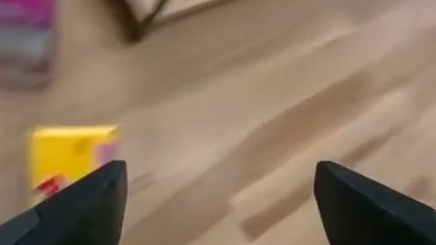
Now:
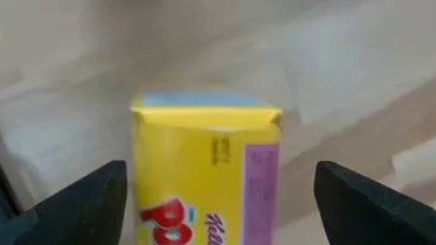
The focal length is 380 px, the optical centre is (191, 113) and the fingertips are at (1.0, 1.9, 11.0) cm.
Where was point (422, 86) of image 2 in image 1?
[241, 145]
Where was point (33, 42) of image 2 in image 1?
out of view
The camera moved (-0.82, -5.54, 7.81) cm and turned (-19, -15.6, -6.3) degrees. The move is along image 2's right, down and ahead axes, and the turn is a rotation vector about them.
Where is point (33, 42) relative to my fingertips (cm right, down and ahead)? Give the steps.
In image 1: out of view, so can't triangulate
Estimated depth ≈ 20.8 cm
Right of the camera = (x - centre x) * depth / focal length = (33 - 191) * 20.8 / 380 = -8.6 cm
Down from the camera = (y - centre y) * depth / focal length = (42 - 113) * 20.8 / 380 = -3.9 cm
Offset = (right, down, depth) - fingertips = (-8.6, -3.9, 20.8) - (1.0, 1.9, 11.0) = (-9.6, -5.8, 9.8) cm
Between the fingers? no
